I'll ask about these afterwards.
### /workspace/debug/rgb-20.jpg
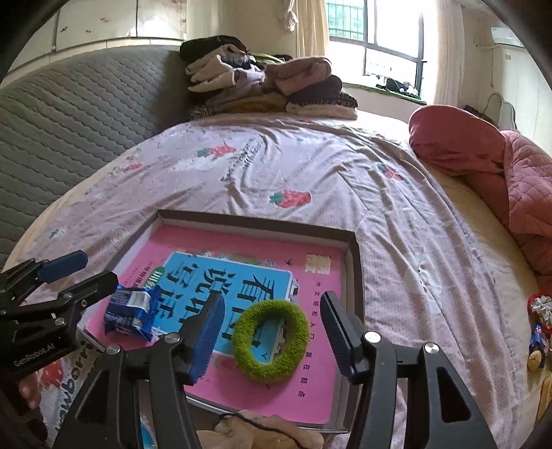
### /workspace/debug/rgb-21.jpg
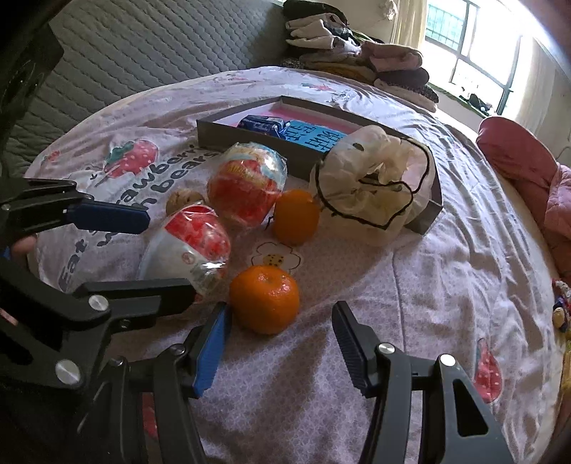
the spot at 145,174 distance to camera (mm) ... 203
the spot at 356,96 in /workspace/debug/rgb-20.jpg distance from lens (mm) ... 2022
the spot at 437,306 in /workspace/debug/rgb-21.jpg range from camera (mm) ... 132
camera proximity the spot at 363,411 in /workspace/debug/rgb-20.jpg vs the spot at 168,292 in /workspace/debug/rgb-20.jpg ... spot at 363,411 in /workspace/debug/rgb-20.jpg
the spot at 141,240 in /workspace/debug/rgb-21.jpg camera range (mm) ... 149
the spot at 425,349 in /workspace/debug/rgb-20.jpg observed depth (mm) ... 62
